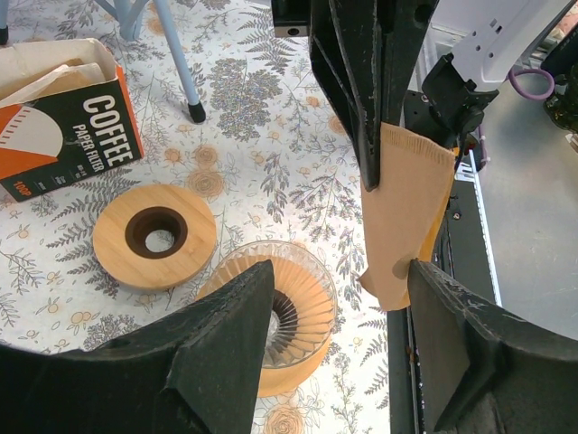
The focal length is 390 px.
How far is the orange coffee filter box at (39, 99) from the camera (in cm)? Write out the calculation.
Real size: about 14.0 cm
Endpoints: (23, 44), (64, 184)
Size in the image = sqrt((64 - 23)^2 + (184 - 44)^2) = 146 px
Depth = focal length * real size / size in the image = 390 * 14.0 / 146 = 37.4 cm
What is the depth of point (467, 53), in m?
0.46
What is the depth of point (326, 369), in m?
0.42
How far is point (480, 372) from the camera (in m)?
0.07
